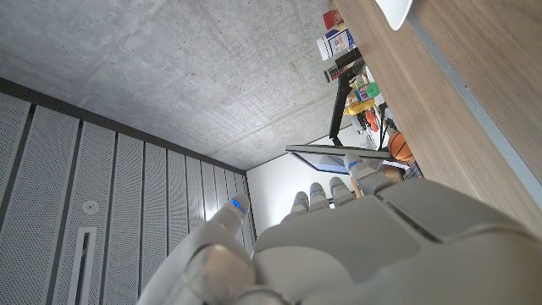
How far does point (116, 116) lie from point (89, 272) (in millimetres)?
923

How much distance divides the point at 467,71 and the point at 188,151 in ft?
6.716

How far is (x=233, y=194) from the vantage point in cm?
239.0

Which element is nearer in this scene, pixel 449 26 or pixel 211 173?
pixel 449 26

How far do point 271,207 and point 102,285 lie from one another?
1.738m

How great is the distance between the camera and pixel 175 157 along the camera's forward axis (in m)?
1.774

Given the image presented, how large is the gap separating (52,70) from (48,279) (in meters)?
0.958

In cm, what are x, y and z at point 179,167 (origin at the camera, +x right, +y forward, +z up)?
(-87.1, 177.9, -4.6)

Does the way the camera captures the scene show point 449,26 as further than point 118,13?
No

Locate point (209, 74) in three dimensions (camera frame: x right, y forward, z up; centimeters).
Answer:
(-40.9, 123.2, 52.4)

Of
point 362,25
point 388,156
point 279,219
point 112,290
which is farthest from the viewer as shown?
point 279,219

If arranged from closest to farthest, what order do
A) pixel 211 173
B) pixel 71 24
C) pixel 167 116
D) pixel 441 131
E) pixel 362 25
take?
pixel 441 131 → pixel 362 25 → pixel 71 24 → pixel 167 116 → pixel 211 173

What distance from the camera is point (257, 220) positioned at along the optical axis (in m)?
2.538

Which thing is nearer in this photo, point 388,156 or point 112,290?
point 388,156

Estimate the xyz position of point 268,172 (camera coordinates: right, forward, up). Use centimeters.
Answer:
(-5.5, 266.5, -13.6)

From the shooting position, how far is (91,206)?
3.651 ft

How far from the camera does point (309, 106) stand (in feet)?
5.854

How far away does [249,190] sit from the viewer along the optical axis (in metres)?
2.726

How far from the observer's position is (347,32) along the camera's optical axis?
92.4 cm

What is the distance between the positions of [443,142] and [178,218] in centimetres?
174.6

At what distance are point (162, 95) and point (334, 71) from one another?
1151 millimetres

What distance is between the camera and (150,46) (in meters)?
0.989

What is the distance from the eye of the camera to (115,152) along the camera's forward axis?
4.341 feet
